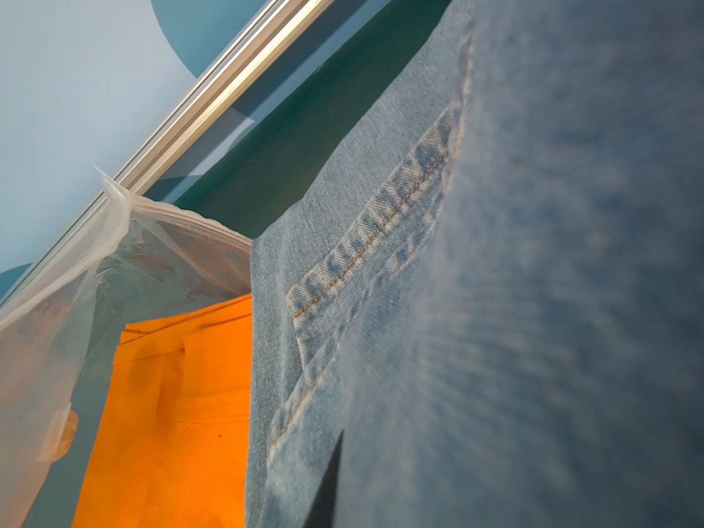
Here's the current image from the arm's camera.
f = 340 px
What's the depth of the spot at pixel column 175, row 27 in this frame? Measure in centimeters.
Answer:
36.5 centimeters.
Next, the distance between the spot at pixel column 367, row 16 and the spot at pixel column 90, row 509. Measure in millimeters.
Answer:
Close to 570 millimeters.
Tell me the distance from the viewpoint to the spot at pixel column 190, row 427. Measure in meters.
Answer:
It's roughly 0.315 meters from the lens.
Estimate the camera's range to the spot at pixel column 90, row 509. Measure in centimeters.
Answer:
About 38.0 centimeters.
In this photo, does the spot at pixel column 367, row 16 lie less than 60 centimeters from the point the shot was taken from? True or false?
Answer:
True
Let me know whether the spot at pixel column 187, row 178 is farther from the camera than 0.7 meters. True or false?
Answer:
False
